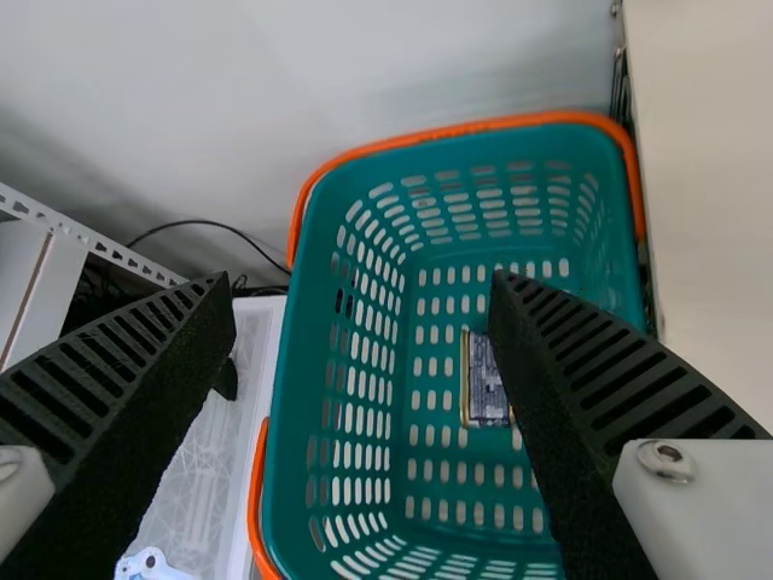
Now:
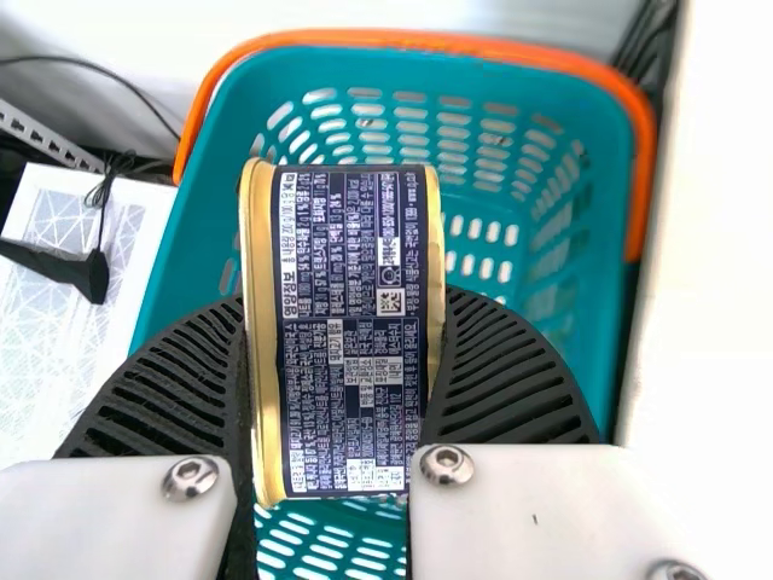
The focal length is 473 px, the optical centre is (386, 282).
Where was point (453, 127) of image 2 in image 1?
[487, 189]
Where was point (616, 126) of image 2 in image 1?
[606, 149]
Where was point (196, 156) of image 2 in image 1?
[301, 246]
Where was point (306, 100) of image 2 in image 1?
[371, 195]
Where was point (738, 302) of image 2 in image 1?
[733, 244]
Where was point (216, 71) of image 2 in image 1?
[305, 190]
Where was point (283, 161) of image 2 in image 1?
[361, 245]
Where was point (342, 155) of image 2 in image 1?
[406, 234]
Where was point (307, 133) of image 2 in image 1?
[376, 221]
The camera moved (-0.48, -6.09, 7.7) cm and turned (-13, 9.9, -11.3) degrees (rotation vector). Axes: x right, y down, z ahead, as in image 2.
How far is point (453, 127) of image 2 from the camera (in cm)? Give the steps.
Match in image 1: (487, 189)
Lens distortion: small
Corrected for the turn = (487, 189) rotated by (13, -9.9, 11.3) degrees = (436, 90)
Parallax in y = 90 - 127 = -37 px
Pixels from centre = 90 - 282 = -192 px
Depth = (focal length × move down - pixels from centre × move ahead) / parallax = (473 × (-6.09) - (-192) × 7.7) / (-37) = (-2880.57 - (-1478.4)) / (-37) = -1402.17 / (-37) = 37.9 cm
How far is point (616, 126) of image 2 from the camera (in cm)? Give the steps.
Match in image 1: (606, 149)
Lens distortion: small
Corrected for the turn = (606, 149) rotated by (13, -9.9, 11.3) degrees = (559, 78)
Parallax in x = 559 - 616 = -57 px
Pixels from centre = 559 - 386 = 173 px
Depth = (focal length × move right - pixels from centre × move ahead) / parallax = (473 × (-0.48) - 173 × 7.7) / (-57) = (-227.04 - 1332.1) / (-57) = -1559.14 / (-57) = 27.4 cm
